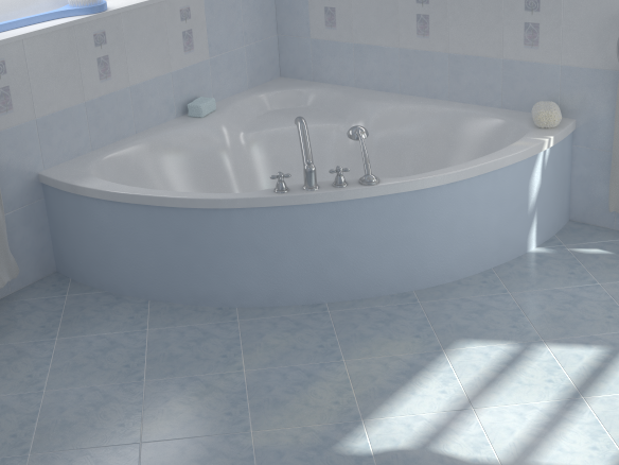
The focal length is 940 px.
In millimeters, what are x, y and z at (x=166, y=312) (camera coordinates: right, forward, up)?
(-536, 3527, -301)

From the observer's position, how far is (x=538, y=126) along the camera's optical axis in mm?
3825

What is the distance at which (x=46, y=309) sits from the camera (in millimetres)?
3592

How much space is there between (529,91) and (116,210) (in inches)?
70.1

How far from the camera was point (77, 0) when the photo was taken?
3.73m

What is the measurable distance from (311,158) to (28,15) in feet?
4.42

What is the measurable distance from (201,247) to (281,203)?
352 mm

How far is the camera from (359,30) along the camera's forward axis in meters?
4.38

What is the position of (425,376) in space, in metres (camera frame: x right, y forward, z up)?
(0.37, 3.08, -0.45)

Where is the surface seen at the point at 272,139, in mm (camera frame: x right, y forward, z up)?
(-168, 4304, 426)

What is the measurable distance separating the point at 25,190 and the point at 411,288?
1.56 meters

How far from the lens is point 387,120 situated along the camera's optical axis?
424cm

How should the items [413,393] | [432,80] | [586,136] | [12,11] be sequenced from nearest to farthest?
[413,393], [12,11], [586,136], [432,80]

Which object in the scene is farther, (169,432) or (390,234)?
(390,234)

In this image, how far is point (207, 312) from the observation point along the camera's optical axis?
3.51 metres

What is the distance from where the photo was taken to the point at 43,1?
12.3 ft

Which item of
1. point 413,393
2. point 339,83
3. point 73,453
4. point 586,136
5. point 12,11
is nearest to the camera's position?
point 73,453

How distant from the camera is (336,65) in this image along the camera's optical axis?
4540 mm

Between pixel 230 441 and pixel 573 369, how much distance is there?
111 centimetres

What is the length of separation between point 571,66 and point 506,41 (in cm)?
29

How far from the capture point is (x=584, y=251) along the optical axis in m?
3.83

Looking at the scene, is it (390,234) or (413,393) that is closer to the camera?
(413,393)
